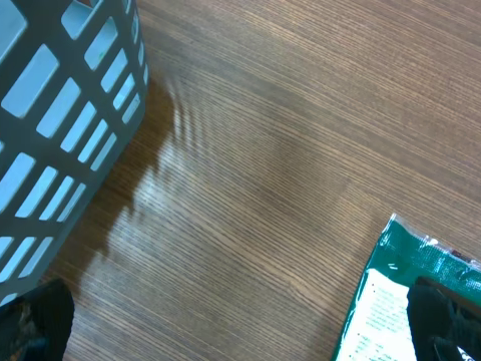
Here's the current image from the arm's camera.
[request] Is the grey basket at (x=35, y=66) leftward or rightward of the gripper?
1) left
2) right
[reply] 1)
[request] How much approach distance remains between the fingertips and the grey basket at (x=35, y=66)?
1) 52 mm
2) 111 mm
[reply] 1)
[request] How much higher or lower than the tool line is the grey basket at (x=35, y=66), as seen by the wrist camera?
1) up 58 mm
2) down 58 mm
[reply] 1)
